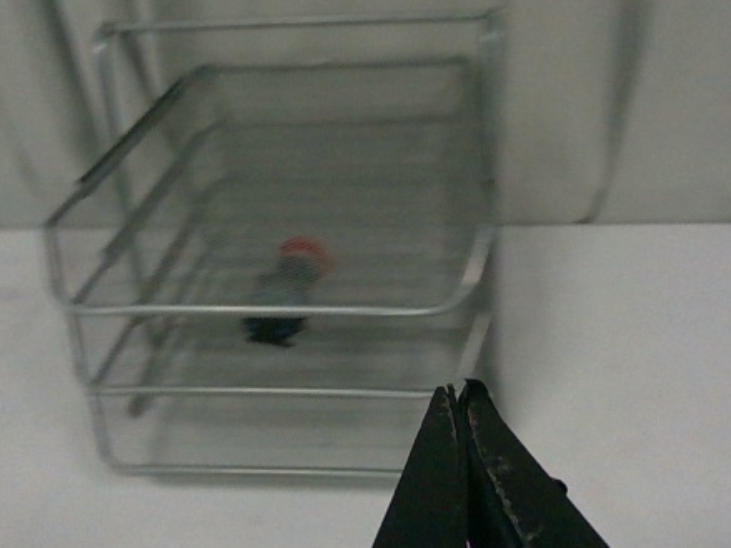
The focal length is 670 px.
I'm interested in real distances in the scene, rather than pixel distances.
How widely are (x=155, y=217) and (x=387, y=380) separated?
233 millimetres

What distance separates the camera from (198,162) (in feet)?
1.879

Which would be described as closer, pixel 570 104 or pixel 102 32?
pixel 102 32

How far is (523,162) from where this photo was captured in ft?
2.061

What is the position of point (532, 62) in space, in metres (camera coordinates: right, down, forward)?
(0.144, -0.183, 0.563)

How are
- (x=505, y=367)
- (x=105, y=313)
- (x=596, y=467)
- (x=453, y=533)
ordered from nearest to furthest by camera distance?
1. (x=453, y=533)
2. (x=105, y=313)
3. (x=596, y=467)
4. (x=505, y=367)

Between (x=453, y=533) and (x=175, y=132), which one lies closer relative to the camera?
(x=453, y=533)

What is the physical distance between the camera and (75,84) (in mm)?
622

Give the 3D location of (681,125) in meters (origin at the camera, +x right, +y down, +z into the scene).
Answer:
(0.286, -0.134, 0.588)

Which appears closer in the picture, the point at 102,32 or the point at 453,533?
the point at 453,533

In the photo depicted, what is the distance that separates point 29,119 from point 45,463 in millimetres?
335

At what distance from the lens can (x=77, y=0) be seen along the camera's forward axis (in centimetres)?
55.0

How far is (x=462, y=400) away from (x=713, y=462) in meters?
0.426

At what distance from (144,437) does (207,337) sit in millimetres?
105

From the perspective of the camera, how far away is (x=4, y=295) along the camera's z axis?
0.643 m

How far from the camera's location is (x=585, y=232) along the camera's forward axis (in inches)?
25.83

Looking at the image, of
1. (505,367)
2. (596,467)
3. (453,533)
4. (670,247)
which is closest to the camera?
(453,533)

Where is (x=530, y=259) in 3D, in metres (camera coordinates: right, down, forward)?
(0.156, -0.015, 0.627)

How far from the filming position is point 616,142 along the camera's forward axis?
1.989 ft

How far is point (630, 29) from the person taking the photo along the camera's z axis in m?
0.543

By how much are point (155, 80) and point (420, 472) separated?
0.530 m

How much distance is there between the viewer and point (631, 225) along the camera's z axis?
66.1 cm

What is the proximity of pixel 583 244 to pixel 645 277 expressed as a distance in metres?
0.069
